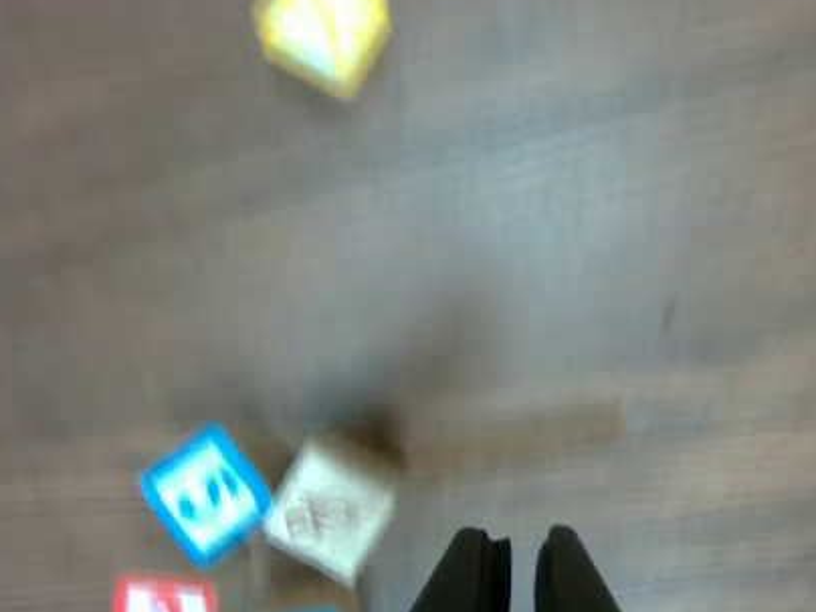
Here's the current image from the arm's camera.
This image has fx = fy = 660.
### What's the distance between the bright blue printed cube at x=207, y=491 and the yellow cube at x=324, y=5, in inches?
approximately 5.8 inches

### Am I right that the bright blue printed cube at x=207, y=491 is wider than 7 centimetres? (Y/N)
N

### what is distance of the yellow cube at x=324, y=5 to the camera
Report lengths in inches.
approximately 7.5 inches

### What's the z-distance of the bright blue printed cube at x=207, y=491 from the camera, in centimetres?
approximately 19.3 centimetres

